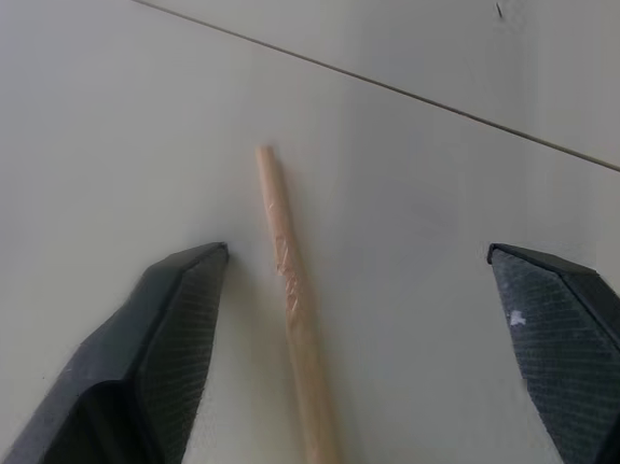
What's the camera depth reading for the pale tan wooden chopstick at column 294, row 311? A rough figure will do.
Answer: The estimated depth of the pale tan wooden chopstick at column 294, row 311 from the camera is 11 cm.
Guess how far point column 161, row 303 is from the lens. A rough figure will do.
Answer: From the lens, point column 161, row 303 is about 7 cm away.
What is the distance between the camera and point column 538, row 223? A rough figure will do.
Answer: Along the camera's viewing axis, point column 538, row 223 is 12 cm out.
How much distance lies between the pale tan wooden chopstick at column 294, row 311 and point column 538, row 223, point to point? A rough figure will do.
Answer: A string stretched from the pale tan wooden chopstick at column 294, row 311 to point column 538, row 223 would measure 7 cm.
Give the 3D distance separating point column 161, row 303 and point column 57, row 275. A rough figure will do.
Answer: As the crow flies, point column 161, row 303 to point column 57, row 275 is 5 cm.
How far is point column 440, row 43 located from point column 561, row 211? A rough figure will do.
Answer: distance from point column 440, row 43 to point column 561, row 211 is roughly 6 cm
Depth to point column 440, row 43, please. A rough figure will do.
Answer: Looking through the camera, point column 440, row 43 is about 13 cm away.
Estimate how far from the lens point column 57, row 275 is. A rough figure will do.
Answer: The camera is separated from point column 57, row 275 by 11 cm.
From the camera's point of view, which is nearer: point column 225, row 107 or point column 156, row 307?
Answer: Between point column 156, row 307 and point column 225, row 107, the nearer to the camera turns out to be point column 156, row 307.
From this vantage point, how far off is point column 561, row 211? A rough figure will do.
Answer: Relative to the camera, point column 561, row 211 sits at a depth of 12 cm.
